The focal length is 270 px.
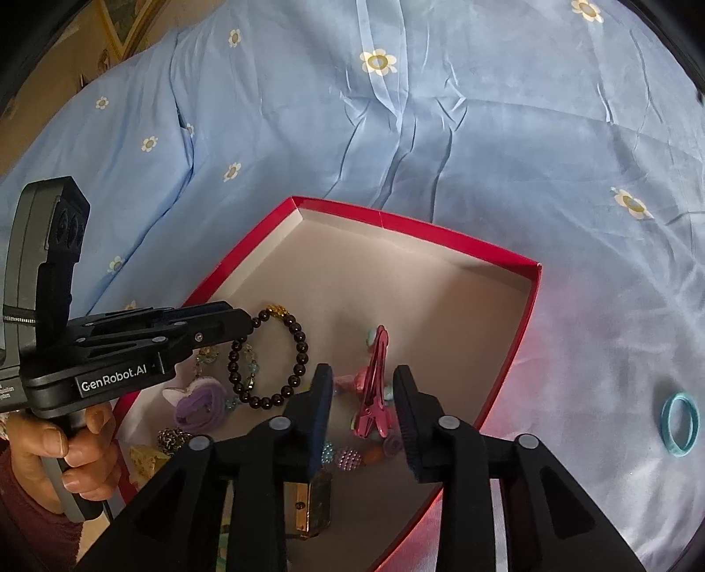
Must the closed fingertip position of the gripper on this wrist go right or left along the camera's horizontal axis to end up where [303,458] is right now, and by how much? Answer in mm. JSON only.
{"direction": "left", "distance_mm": 17}

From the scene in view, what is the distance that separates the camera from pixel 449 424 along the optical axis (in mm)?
75

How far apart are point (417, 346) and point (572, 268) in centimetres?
11.3

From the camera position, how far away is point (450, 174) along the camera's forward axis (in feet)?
0.696

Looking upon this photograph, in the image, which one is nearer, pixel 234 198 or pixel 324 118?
pixel 324 118

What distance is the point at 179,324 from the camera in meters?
0.117

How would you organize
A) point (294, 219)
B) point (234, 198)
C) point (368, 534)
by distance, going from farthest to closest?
1. point (234, 198)
2. point (294, 219)
3. point (368, 534)

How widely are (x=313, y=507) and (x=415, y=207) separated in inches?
8.84

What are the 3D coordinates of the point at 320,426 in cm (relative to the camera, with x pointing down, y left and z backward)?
(4.1, 1.2, -8.2)

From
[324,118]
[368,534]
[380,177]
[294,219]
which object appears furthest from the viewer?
[324,118]

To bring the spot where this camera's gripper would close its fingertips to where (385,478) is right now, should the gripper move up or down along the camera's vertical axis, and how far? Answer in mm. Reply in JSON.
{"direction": "down", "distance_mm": 48}

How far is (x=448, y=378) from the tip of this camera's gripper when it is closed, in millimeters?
45

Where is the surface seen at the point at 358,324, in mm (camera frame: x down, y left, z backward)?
(13, -1, -164)

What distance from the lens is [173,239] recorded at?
1.226ft

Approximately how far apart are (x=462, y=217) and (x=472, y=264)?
0.050 m

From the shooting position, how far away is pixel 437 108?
24.5 cm

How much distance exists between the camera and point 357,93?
0.274 m

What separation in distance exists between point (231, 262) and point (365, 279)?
11.2 cm

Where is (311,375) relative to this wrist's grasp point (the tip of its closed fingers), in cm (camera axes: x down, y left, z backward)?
(0.6, 2.8, -2.4)

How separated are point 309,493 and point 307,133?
407 mm

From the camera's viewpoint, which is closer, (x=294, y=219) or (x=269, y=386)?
(x=269, y=386)

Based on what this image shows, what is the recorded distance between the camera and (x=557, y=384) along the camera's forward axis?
0.356 ft

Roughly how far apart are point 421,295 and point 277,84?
0.413 meters

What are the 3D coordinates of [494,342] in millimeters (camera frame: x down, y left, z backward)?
(22, -73, -130)

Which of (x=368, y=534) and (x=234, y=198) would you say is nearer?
(x=368, y=534)

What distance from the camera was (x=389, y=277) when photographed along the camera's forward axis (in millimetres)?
177

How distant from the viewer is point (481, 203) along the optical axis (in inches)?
7.13
